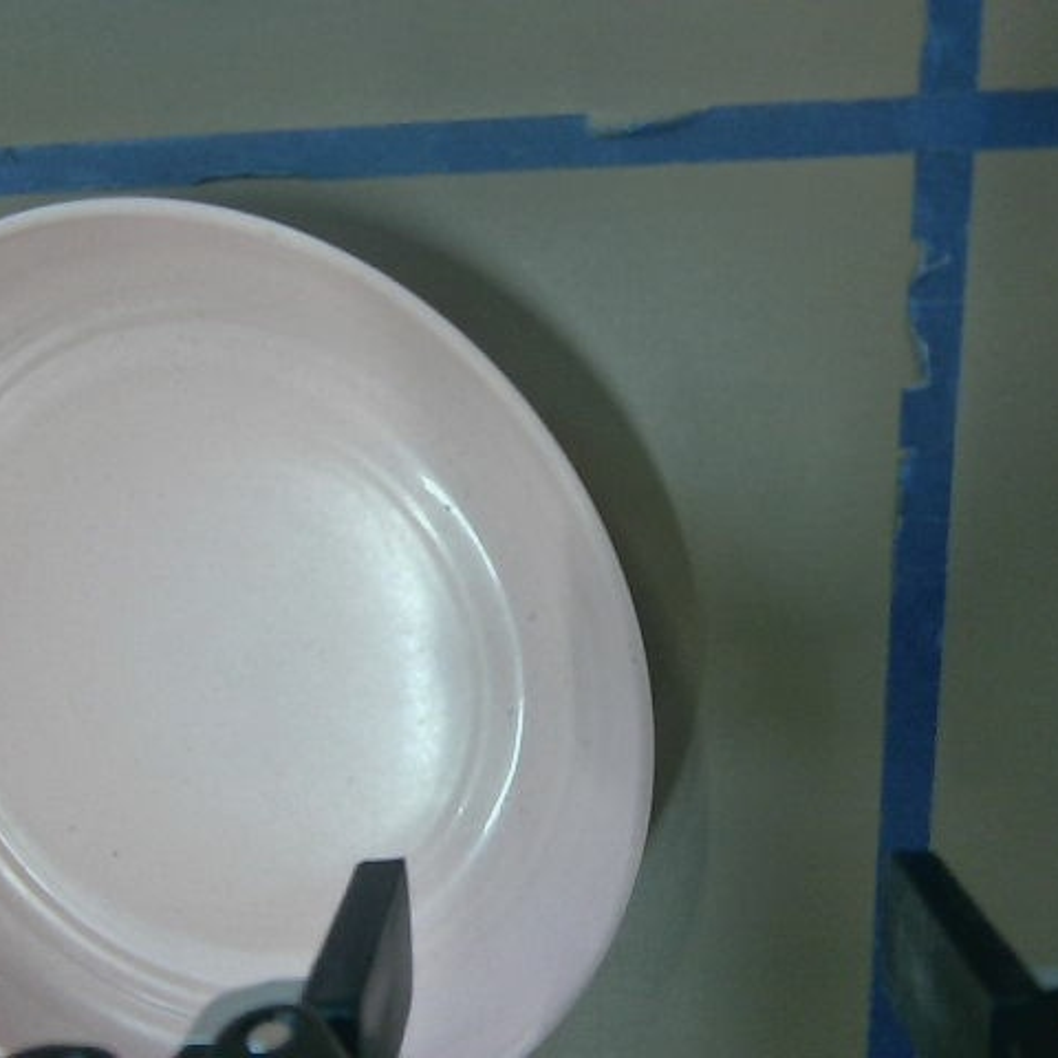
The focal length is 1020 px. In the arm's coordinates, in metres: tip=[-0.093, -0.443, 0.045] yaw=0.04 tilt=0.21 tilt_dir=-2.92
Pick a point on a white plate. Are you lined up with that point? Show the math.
White plate: pixel (241, 605)
Spot straight below the gripper: (679, 767)
Gap right in the picture ≈ -0.095 m
Gap up in the picture ≈ 0.034 m
Picture right, in the arm's axes = (cos(yaw), sin(yaw)) = (cos(0.04), sin(0.04)) = (0.999, 0.040)
Picture up, in the arm's axes = (-sin(yaw), cos(yaw)) = (-0.040, 0.999)
Move = gap right · picture right + gap up · picture up = -0.095 · (0.999, 0.040) + 0.034 · (-0.040, 0.999) = (-0.096, 0.030) m
Target = tip + move = (-0.093, -0.443) + (-0.096, 0.030) = (-0.189, -0.413) m
Length of the move = √((-0.096)² + 0.030²) = 0.101 m
Lined up (within 0.02 m)? 0.101 ≥ 0.02, so no
